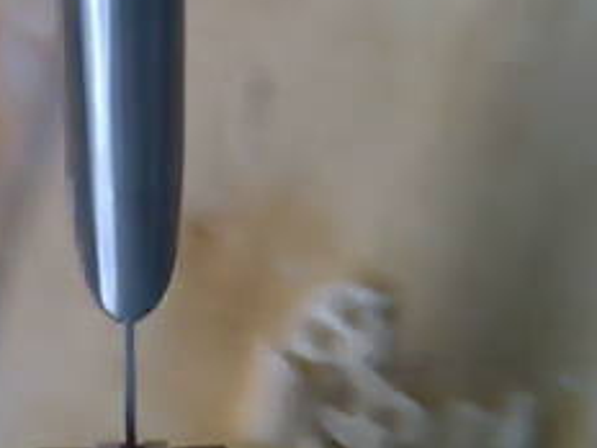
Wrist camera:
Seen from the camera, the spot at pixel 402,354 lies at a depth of 38 cm.
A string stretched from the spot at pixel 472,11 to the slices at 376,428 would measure 13 cm.
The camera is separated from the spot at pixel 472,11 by 36 cm.
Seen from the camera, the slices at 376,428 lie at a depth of 37 cm.
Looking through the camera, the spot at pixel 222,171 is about 36 cm away.
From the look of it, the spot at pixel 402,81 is 36 cm from the camera.
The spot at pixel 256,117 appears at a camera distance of 36 cm.
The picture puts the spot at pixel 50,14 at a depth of 37 cm.
